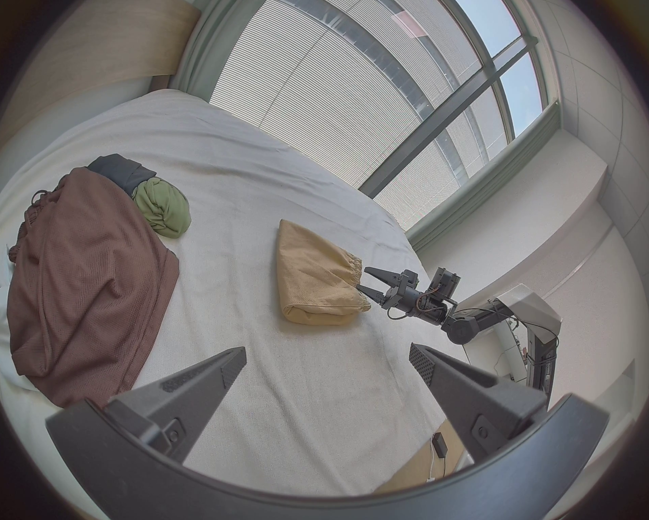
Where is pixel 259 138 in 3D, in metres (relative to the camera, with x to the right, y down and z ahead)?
(-0.321, -0.599, 0.729)

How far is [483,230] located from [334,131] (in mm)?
1809

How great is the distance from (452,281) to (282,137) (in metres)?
1.257

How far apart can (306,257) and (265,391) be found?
0.267 m

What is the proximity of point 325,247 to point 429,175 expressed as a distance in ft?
4.882

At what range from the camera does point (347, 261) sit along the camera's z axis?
0.453m

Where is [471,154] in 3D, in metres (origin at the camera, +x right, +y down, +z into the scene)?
(1.382, -0.991, 1.191)

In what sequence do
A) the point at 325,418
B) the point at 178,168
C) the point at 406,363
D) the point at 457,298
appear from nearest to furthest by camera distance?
the point at 325,418, the point at 178,168, the point at 406,363, the point at 457,298

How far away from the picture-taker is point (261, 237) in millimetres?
386

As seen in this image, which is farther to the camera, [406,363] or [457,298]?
[457,298]

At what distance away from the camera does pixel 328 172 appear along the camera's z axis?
43.45 inches

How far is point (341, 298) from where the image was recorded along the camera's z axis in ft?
1.182

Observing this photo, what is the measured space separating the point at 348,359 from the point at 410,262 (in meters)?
0.883

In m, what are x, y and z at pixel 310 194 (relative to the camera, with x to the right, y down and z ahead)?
(-0.056, -0.259, 0.674)

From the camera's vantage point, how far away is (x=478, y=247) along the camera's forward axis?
1.524 meters

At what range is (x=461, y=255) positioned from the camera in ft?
5.427

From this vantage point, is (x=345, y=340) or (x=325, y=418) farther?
(x=345, y=340)

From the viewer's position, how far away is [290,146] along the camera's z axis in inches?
37.13

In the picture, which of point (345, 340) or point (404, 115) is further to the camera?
point (404, 115)

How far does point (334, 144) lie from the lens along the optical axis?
1140mm

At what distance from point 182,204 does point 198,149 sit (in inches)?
11.77

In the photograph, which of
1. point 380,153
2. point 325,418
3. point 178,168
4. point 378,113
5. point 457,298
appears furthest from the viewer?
point 457,298

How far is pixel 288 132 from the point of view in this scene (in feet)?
3.321
